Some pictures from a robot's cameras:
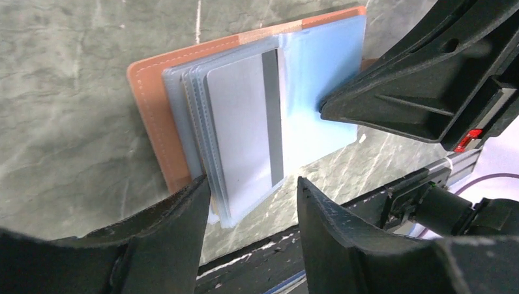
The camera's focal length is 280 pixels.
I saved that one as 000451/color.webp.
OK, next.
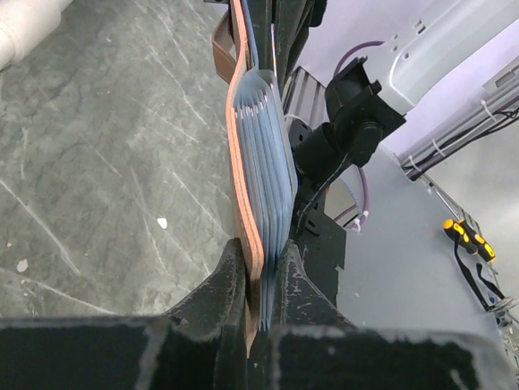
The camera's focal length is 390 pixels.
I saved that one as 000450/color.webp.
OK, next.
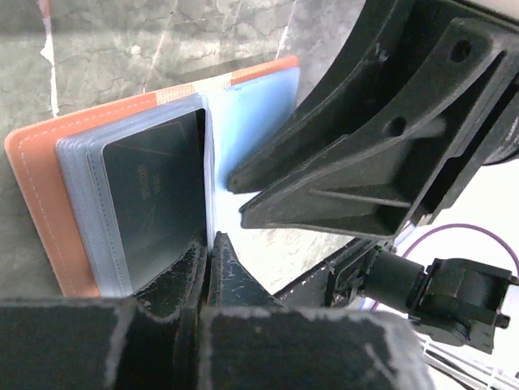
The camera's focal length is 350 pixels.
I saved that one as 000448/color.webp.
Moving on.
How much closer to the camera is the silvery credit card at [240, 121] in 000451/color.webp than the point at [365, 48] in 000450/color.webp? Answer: 52.2 centimeters
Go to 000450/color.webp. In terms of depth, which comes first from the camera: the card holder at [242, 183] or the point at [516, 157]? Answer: The card holder at [242, 183]
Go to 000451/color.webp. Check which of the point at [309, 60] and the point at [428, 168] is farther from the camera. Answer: The point at [428, 168]
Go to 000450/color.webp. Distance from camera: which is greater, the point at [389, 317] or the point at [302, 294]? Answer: The point at [389, 317]
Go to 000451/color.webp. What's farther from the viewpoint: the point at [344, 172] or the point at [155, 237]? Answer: The point at [344, 172]
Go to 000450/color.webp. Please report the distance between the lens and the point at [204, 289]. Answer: Approx. 9.5 centimeters
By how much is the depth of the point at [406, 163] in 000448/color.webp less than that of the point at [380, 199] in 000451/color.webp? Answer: 17.7 centimeters
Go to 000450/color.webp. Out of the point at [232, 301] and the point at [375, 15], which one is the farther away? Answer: The point at [375, 15]
